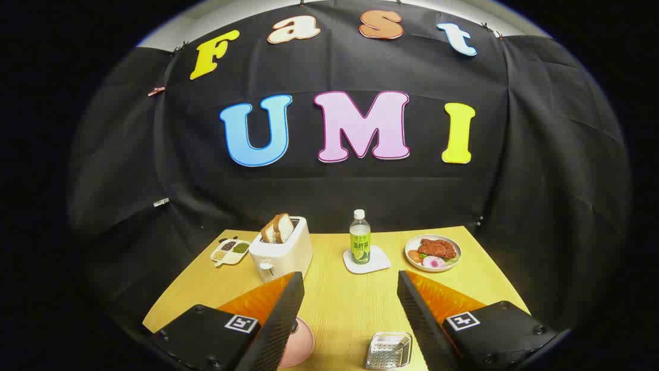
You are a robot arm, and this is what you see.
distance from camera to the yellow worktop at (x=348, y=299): 0.43 m
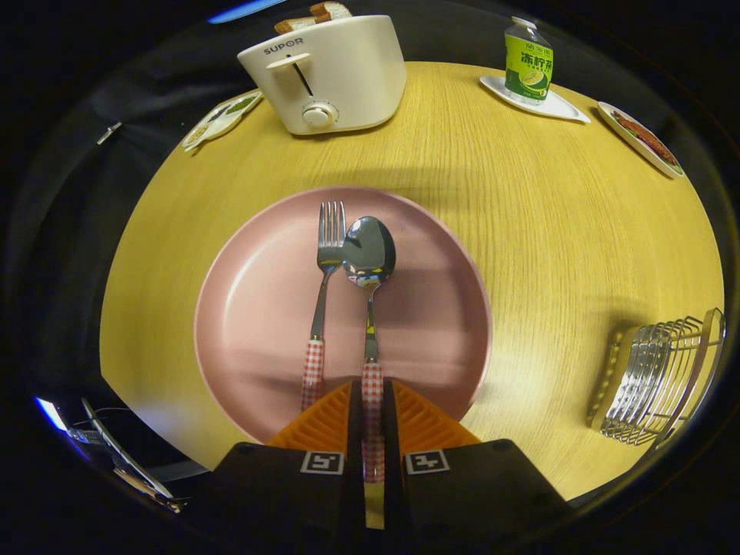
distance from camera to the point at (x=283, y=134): 0.26 m
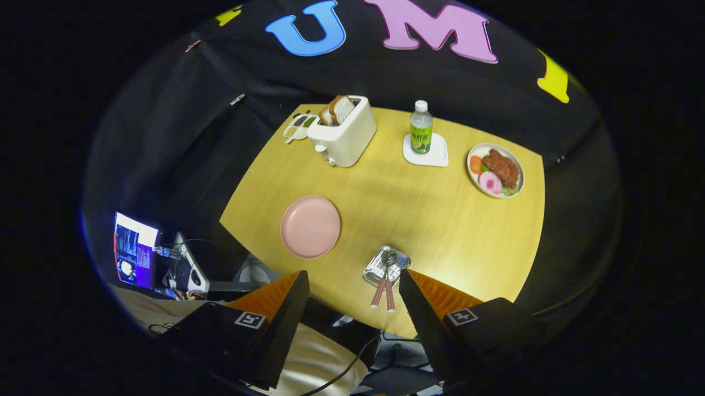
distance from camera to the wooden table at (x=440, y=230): 0.42 m
